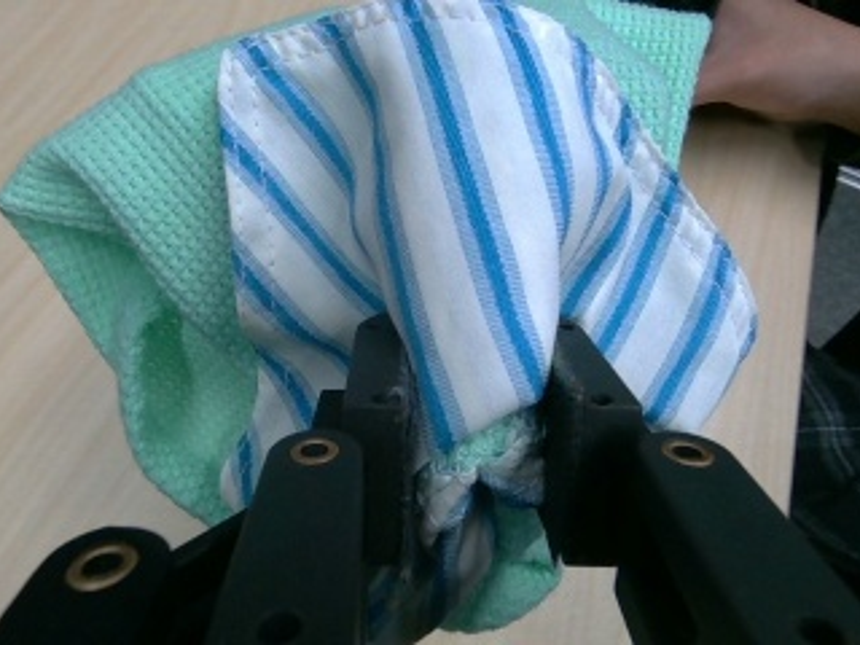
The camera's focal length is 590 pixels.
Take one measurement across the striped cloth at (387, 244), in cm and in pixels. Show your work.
Actual size ≈ 8.4 cm
Edge pixels: (240, 43), (537, 448)
Size in the image = √((537 − 240)² + (448 − 43)²) = 502 px
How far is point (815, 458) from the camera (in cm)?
36.8
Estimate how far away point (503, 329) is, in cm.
8.5
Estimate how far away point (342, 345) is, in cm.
11.3
